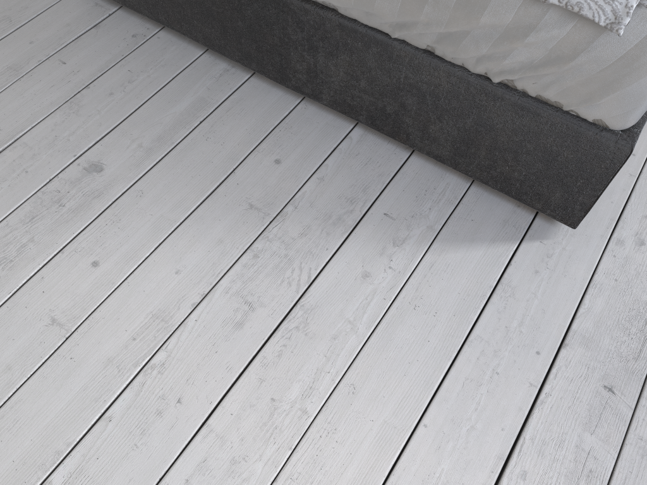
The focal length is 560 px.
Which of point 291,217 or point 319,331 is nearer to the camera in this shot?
point 319,331

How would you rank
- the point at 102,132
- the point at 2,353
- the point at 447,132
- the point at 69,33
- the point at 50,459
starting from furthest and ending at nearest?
the point at 69,33
the point at 102,132
the point at 447,132
the point at 2,353
the point at 50,459

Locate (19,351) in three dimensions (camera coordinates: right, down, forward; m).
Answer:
(-0.63, 0.23, 1.15)

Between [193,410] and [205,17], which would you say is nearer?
[193,410]

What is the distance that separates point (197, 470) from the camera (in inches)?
40.9

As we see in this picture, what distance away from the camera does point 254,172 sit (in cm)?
142

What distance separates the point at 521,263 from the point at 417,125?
41 centimetres

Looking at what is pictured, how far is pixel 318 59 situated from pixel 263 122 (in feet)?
0.78

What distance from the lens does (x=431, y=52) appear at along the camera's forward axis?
1.20 m

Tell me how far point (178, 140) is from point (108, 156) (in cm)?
18

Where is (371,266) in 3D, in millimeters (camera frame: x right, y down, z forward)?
(109, 59, 1281)

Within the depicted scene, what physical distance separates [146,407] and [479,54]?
953 millimetres

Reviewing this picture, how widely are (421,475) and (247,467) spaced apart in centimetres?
32

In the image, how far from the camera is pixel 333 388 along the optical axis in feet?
3.70

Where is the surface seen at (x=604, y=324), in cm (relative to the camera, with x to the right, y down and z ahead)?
(61, 18, 122)

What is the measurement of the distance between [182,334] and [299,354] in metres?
0.25

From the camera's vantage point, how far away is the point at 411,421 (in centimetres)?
110

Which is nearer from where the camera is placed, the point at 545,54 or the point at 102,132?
the point at 545,54

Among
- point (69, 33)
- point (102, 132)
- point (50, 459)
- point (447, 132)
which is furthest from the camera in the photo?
point (69, 33)

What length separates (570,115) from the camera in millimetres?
1109

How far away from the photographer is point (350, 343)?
1178 millimetres

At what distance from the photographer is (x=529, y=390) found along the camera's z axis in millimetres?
1137

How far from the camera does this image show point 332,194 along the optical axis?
1.39 metres
